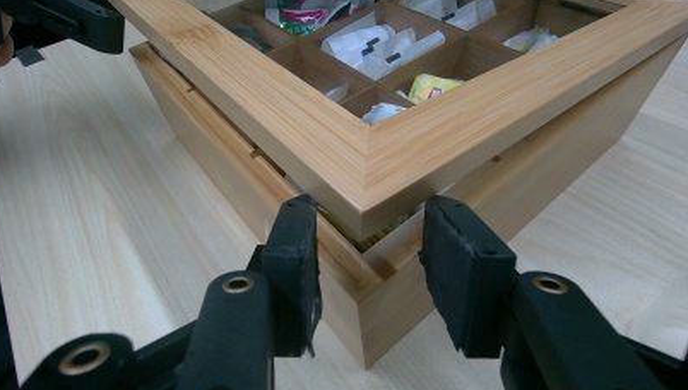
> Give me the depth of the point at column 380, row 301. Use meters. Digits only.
0.126
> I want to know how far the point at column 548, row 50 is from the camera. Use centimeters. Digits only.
15.2
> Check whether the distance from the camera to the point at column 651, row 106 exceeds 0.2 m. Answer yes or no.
yes
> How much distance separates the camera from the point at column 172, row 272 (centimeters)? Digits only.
21.1
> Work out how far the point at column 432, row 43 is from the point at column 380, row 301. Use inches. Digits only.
5.9
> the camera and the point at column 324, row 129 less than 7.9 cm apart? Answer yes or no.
no
